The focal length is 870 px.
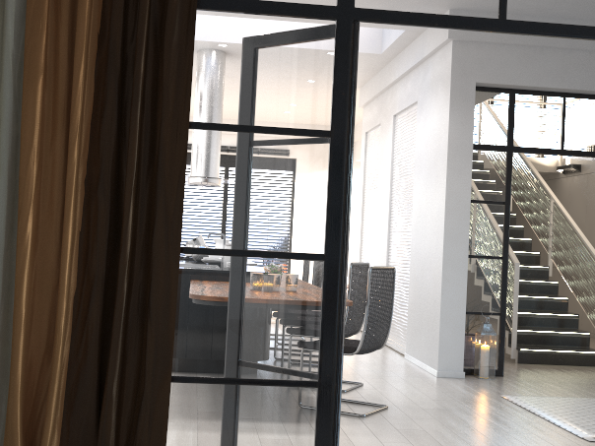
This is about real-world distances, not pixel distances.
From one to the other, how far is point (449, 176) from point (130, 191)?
5230 mm

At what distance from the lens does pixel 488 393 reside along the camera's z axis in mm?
7203

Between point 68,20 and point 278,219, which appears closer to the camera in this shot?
point 68,20

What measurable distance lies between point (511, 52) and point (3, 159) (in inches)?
233

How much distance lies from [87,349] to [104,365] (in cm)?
10

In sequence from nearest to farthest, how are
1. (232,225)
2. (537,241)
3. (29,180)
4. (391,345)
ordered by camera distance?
(29,180) < (232,225) < (391,345) < (537,241)

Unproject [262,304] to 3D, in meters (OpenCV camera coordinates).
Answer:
(-0.14, 0.34, 3.59)

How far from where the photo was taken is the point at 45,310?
3.19 m

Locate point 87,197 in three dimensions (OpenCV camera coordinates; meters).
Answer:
(-0.78, -0.10, 3.22)

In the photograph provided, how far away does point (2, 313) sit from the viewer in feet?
10.5

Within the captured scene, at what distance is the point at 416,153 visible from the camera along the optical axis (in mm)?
9137

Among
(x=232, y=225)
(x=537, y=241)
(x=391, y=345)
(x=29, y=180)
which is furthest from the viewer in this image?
(x=537, y=241)

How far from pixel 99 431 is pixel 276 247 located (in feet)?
3.33

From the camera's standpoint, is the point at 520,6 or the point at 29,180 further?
the point at 520,6

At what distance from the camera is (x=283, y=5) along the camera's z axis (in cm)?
361

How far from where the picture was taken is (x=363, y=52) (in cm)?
994

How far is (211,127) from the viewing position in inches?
141

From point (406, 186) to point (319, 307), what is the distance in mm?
6139

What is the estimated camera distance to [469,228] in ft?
26.3

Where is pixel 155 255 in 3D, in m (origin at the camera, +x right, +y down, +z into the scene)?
(-0.52, 0.12, 3.16)

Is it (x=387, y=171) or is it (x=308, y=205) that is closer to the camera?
(x=308, y=205)

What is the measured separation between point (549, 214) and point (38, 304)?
8788 millimetres

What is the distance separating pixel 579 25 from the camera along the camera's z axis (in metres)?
3.77
